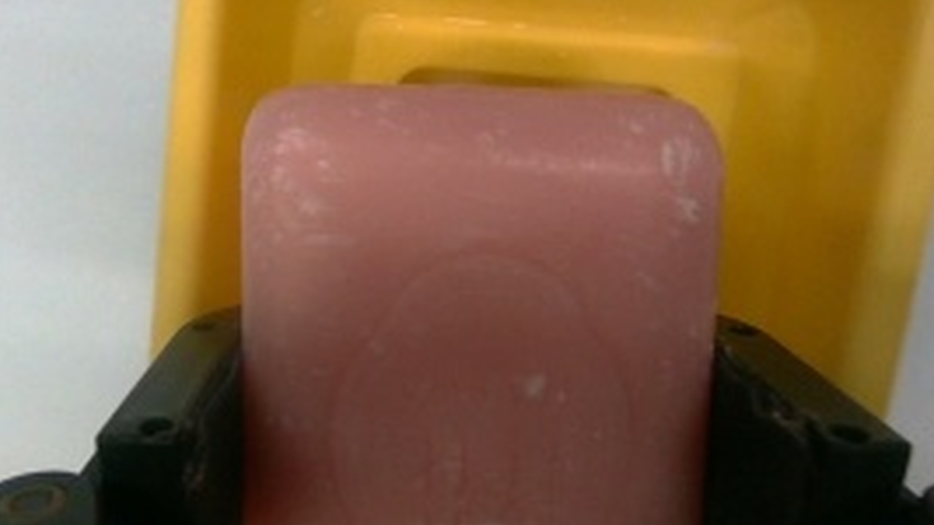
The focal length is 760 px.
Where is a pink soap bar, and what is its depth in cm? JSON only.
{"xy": [484, 218], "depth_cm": 6.9}
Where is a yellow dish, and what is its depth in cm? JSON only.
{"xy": [792, 19], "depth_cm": 10.1}
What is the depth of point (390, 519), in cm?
7.4
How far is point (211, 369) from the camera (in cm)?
7.5
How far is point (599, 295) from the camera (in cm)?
7.0
